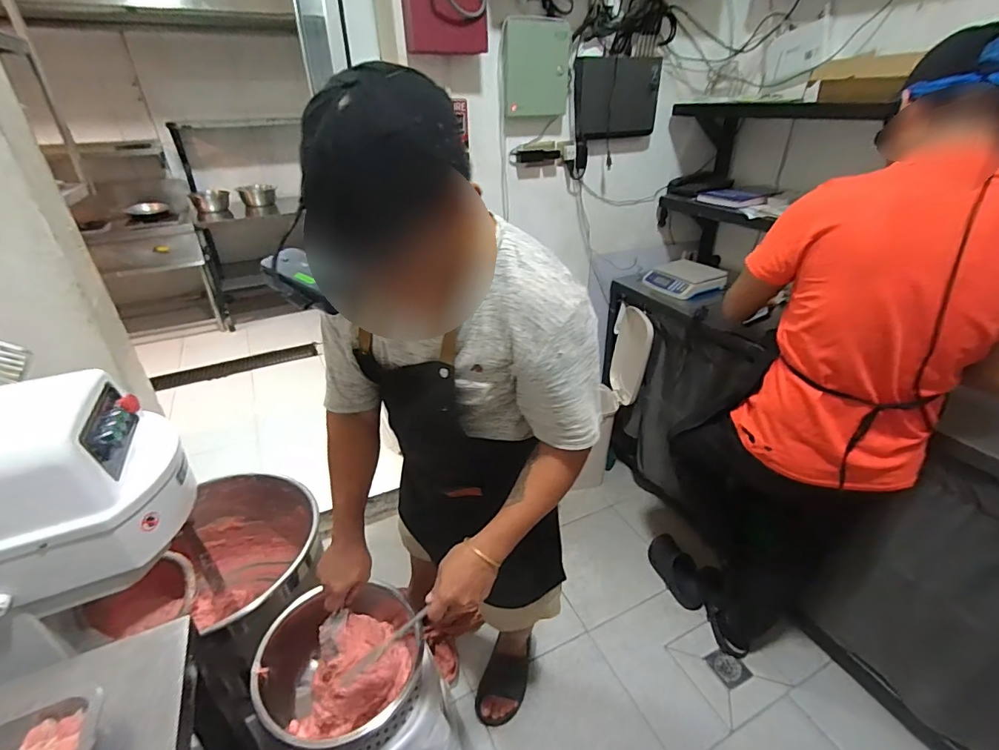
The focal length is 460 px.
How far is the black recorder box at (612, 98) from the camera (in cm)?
152.2
